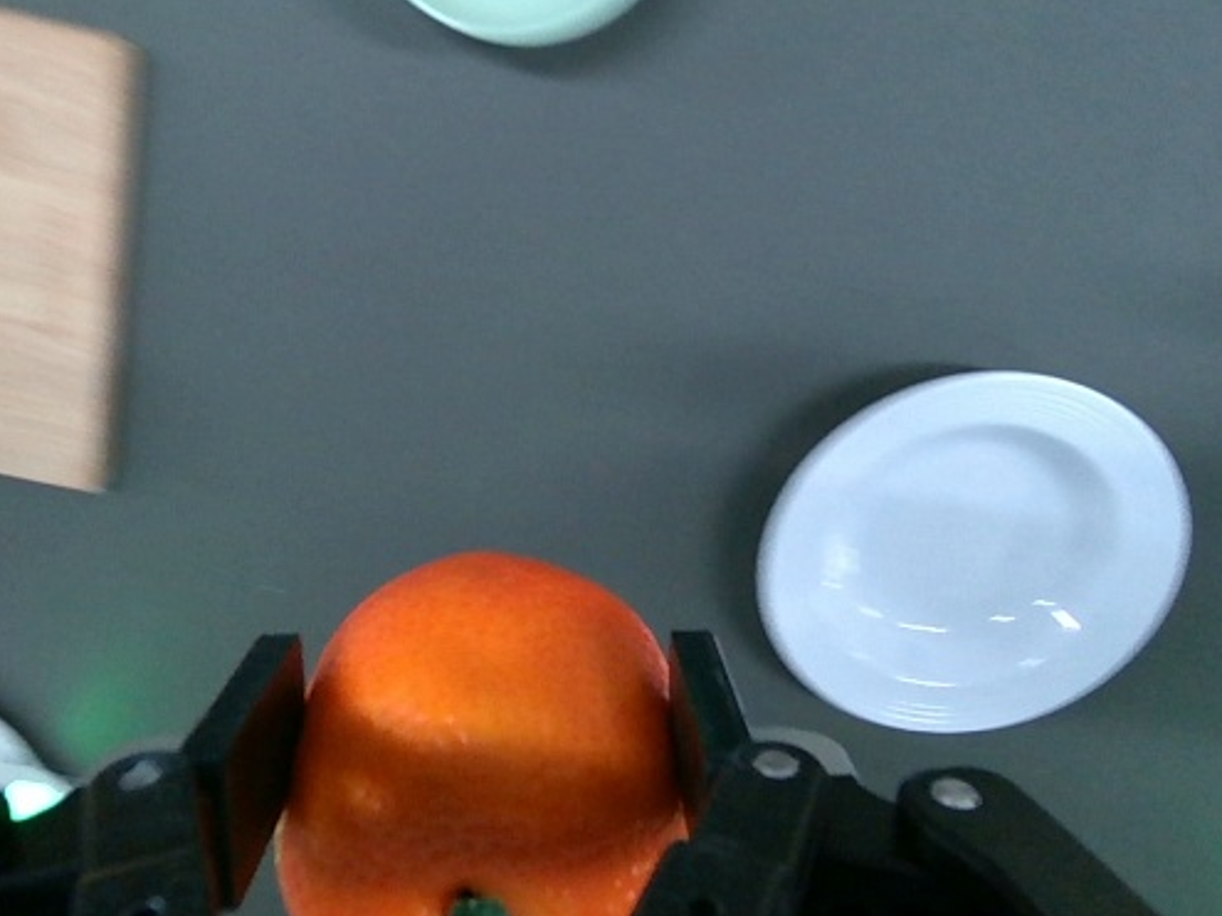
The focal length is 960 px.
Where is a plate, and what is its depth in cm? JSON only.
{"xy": [976, 549], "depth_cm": 52.5}
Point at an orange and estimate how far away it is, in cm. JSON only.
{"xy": [487, 778], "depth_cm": 13.5}
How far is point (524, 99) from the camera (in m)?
0.456
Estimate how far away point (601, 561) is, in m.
0.542
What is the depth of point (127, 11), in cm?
44.5
